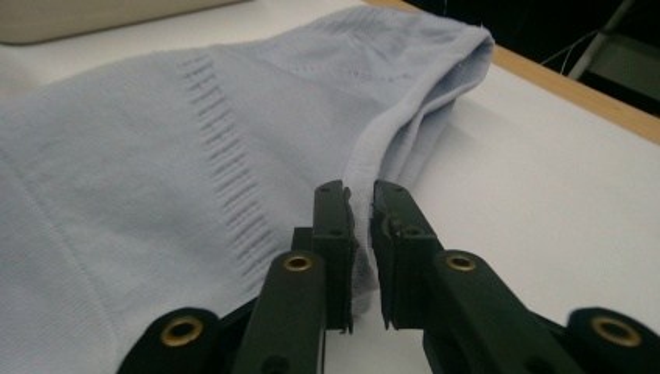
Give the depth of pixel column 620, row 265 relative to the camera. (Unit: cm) 18.3 centimeters
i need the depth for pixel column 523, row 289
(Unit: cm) 16.8 centimeters
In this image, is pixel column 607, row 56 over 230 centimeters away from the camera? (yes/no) no
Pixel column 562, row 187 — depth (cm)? 22.0 centimeters
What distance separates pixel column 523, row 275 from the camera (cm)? 17.3 centimeters
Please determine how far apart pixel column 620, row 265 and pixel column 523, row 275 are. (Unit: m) 0.059 meters
